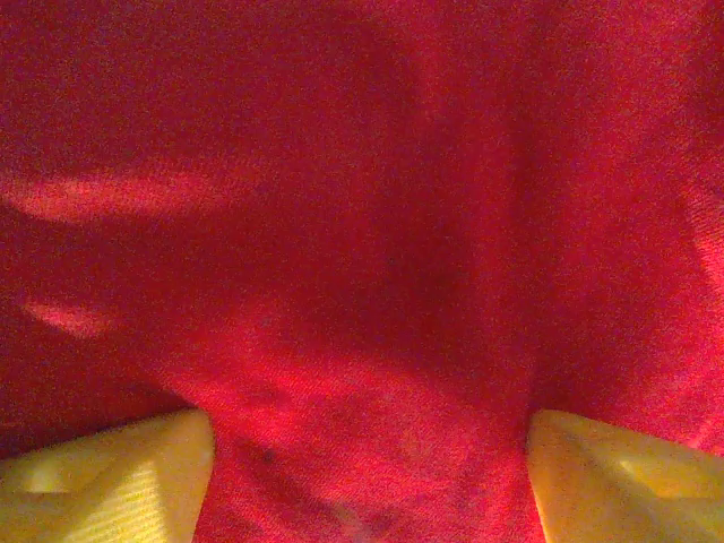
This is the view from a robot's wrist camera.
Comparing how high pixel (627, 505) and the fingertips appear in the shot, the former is lower.
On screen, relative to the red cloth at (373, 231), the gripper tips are lower.
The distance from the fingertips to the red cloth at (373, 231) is 1.7 inches.
